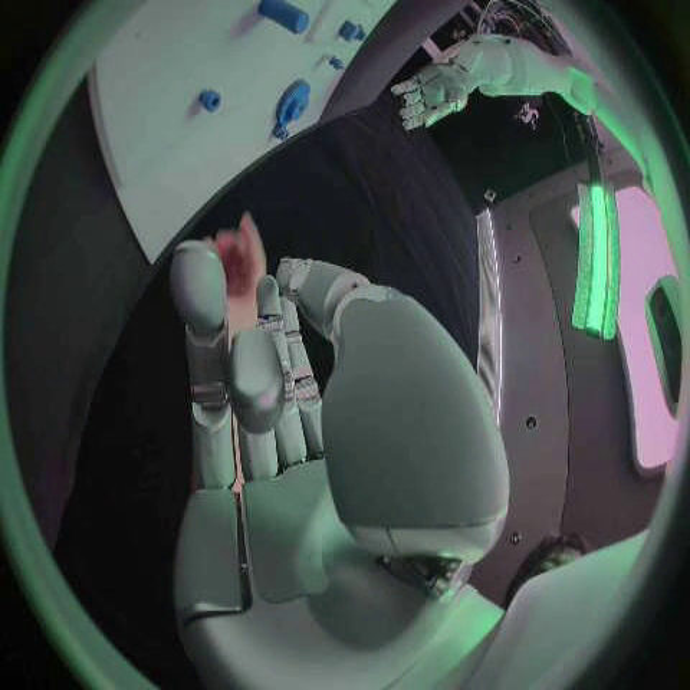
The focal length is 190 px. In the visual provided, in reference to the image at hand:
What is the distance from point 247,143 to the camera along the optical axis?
0.19m

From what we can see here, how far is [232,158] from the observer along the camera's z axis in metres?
0.19

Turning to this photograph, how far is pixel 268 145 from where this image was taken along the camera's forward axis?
23.8 cm

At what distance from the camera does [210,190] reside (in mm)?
189
